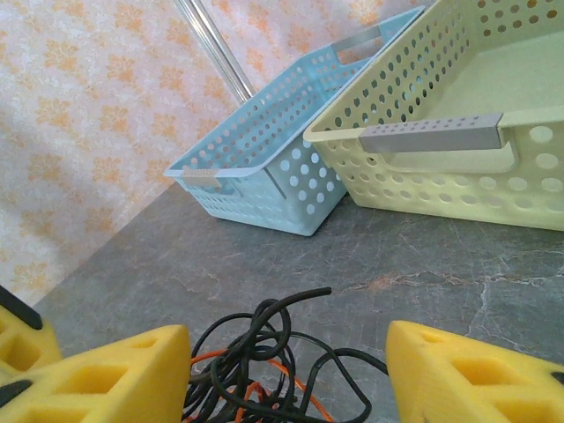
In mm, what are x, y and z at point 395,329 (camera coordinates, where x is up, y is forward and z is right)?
(-30, 86, 28)

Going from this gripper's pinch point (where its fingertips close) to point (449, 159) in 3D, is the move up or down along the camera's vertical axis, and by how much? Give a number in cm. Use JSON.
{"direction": "up", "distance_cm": 6.3}

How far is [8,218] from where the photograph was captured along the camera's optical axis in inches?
21.89

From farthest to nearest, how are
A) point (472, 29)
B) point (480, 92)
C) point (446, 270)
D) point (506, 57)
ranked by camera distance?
point (472, 29) > point (506, 57) > point (480, 92) > point (446, 270)

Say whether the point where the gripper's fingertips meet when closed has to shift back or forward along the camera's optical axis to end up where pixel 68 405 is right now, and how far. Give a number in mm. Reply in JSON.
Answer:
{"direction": "back", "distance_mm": 35}

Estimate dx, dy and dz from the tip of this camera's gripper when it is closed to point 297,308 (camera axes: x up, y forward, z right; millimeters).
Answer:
(-37, 153, 8)

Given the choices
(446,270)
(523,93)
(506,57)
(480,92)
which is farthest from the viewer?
(506,57)

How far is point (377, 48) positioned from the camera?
1.428ft

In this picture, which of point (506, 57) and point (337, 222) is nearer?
point (337, 222)

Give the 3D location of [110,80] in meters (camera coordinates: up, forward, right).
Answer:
(0.234, 0.624, -0.319)

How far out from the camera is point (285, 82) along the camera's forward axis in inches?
19.84

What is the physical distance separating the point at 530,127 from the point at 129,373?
16.9 cm

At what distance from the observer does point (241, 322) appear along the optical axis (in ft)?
0.88

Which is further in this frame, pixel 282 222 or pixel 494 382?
pixel 282 222

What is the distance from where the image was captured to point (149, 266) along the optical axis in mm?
437

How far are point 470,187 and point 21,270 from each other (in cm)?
67.6

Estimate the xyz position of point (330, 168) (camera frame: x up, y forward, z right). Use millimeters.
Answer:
(35, 300, 39)

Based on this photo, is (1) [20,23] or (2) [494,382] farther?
(1) [20,23]

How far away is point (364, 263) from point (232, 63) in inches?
24.69

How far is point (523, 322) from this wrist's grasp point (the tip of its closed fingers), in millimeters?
134

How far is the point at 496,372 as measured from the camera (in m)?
0.07

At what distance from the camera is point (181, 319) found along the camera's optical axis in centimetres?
31.1

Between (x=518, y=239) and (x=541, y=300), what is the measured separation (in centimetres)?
4.2

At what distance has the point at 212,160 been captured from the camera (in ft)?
1.46

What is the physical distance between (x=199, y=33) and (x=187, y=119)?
176 millimetres

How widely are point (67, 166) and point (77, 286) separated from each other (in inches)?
8.52

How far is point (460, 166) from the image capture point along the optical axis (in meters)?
0.19
